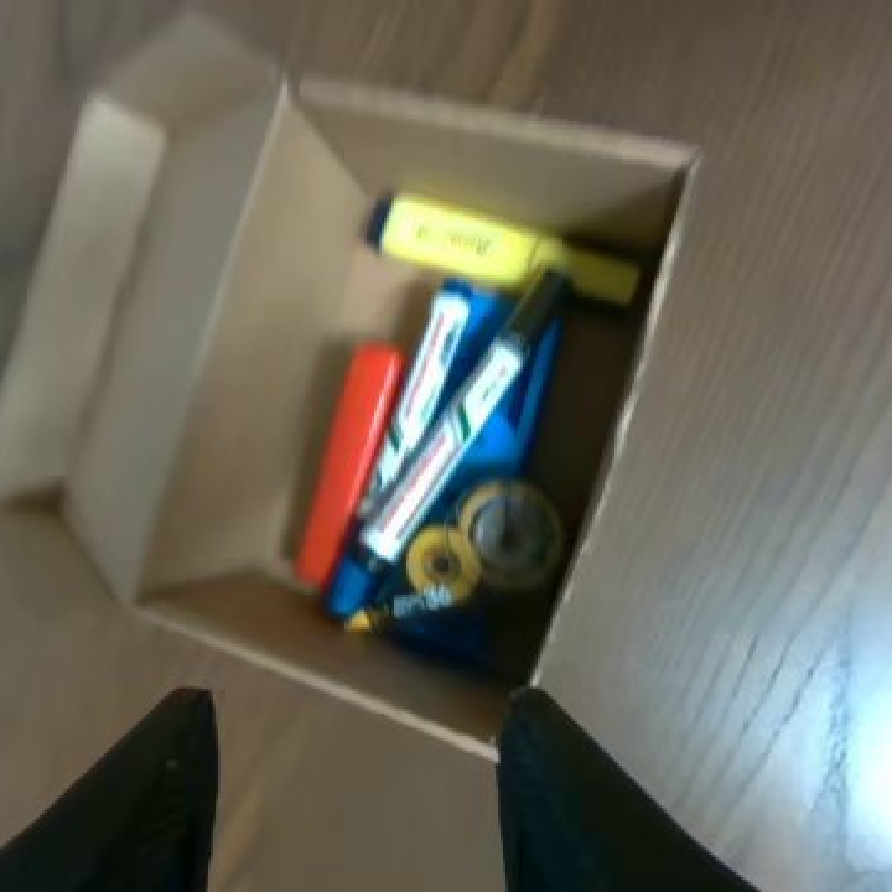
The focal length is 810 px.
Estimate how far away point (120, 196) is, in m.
0.387
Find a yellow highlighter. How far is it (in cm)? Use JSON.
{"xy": [429, 234], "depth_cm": 34.4}
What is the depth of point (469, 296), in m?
0.320
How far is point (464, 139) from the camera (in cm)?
26.6
